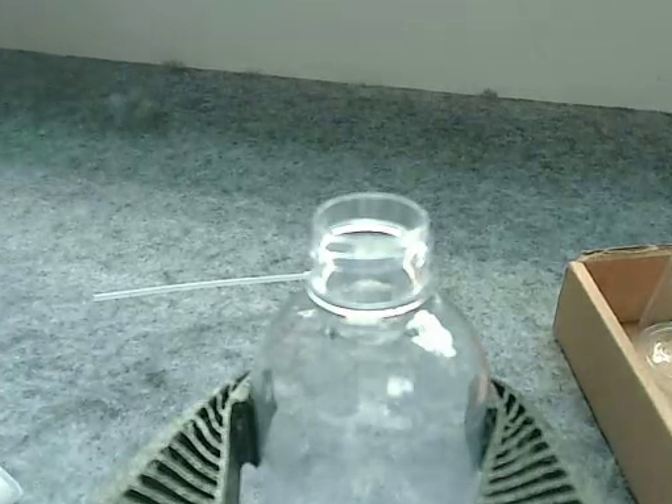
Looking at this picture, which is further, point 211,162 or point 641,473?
point 211,162

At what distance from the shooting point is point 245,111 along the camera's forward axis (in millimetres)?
426

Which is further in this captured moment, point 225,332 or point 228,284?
point 228,284

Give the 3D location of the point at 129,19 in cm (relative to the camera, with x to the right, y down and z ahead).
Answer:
(-15.9, -18.0, 47.3)

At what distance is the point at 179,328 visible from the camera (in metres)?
0.271

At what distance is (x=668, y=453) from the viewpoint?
177 millimetres

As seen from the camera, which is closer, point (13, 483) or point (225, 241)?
point (13, 483)

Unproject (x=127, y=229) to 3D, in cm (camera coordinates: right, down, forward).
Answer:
(-11.3, -1.2, 32.7)

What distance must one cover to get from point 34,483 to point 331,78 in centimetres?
34.2

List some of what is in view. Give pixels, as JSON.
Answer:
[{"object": "uncapped clear bottle", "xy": [369, 266]}]

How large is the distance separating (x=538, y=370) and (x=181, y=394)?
0.148m

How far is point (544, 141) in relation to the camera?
382 mm

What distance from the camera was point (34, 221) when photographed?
334 millimetres

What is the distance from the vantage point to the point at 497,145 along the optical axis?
381mm

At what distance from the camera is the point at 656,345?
0.249m

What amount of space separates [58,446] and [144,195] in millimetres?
165

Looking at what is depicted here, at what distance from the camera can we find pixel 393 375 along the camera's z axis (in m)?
0.097

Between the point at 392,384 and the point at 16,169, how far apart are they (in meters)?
0.356
